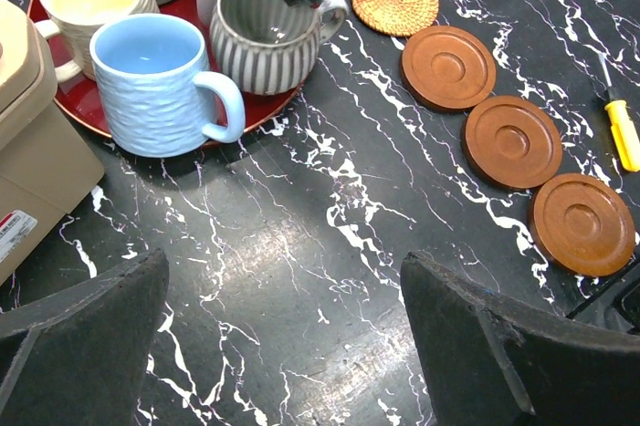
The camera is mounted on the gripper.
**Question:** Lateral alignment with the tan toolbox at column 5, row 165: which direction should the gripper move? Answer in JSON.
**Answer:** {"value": "left"}

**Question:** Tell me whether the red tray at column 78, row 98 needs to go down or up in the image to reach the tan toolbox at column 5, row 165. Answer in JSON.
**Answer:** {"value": "down"}

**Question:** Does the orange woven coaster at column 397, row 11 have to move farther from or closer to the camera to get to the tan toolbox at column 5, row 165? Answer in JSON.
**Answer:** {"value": "closer"}

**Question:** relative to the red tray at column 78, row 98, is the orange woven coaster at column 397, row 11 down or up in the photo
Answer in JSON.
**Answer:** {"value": "up"}

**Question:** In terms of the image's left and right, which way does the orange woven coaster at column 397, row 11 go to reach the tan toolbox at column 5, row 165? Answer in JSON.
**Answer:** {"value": "left"}

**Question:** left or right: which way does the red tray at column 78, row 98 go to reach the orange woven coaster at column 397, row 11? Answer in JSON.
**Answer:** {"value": "right"}

